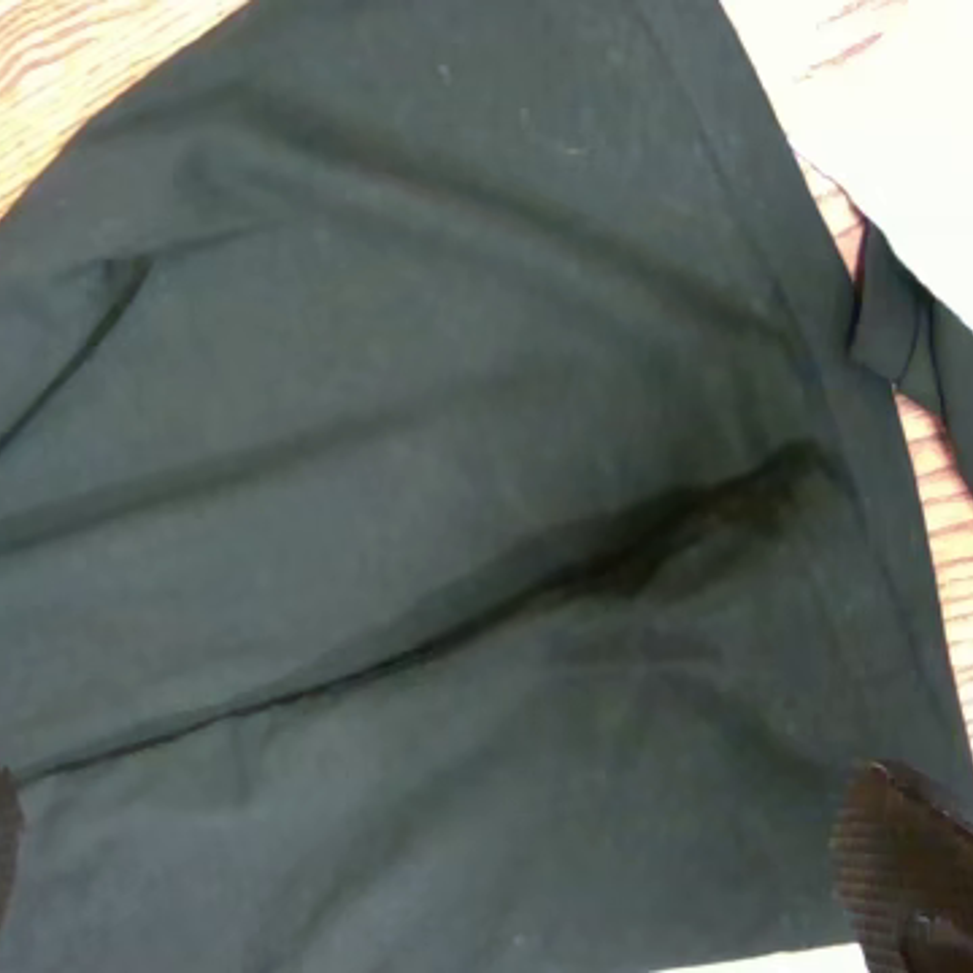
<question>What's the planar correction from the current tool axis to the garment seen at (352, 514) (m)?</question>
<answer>left 0.024 m, then down 0.054 m</answer>
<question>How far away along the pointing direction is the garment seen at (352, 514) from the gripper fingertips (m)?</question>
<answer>0.179 m</answer>
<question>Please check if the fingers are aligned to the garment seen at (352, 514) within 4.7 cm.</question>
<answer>no</answer>
